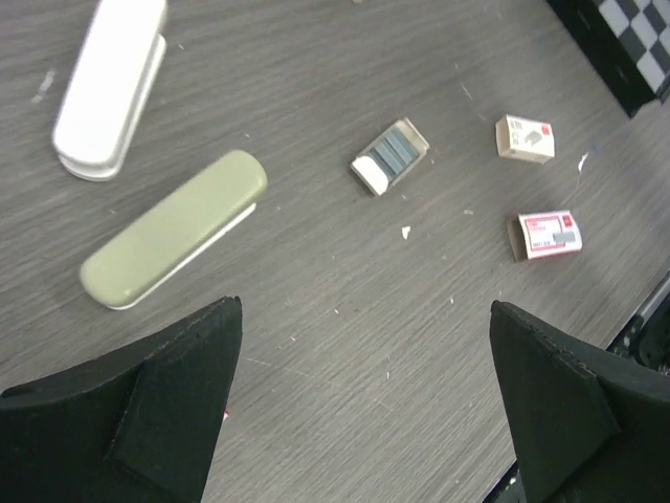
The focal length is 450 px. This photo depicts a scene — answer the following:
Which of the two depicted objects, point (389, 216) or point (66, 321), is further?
point (389, 216)

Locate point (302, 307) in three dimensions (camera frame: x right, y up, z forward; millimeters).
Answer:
(-21, -36, 295)

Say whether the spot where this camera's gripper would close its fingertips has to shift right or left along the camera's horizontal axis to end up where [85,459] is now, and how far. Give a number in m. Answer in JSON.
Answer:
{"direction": "left", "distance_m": 0.048}

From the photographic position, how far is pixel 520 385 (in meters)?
0.11

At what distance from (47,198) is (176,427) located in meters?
0.21

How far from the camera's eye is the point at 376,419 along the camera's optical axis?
297 mm

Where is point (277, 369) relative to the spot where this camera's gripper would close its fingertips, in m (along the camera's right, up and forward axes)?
(-0.045, -0.054, 0.132)

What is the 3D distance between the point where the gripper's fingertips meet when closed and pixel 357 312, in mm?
161

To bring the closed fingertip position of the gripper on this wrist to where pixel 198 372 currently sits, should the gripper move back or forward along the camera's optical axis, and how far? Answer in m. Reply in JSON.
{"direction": "back", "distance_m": 0.034}

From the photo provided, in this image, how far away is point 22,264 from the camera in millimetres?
245

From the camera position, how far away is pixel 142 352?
98 millimetres

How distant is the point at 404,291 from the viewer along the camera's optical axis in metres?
0.33

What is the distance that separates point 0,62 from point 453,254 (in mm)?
309

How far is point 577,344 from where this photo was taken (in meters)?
0.10

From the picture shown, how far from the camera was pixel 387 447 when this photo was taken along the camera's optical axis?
0.29 m

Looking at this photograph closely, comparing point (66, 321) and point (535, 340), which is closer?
point (535, 340)

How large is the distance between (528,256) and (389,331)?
0.14m

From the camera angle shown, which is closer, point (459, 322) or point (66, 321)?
point (66, 321)

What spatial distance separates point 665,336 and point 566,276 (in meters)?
0.13

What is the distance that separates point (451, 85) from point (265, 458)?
1.070ft

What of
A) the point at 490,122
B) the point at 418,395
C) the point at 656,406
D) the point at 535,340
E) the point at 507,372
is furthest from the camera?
the point at 490,122

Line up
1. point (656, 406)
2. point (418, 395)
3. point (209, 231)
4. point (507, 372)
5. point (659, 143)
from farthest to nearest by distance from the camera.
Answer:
point (659, 143), point (418, 395), point (209, 231), point (507, 372), point (656, 406)

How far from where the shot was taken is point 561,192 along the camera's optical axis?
1.362 ft

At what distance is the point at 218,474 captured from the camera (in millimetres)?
256

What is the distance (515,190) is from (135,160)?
11.87 inches

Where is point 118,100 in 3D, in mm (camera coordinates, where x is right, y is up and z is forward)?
(-109, 77, 239)

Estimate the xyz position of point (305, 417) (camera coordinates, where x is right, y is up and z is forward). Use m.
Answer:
(-0.018, -0.103, 0.281)
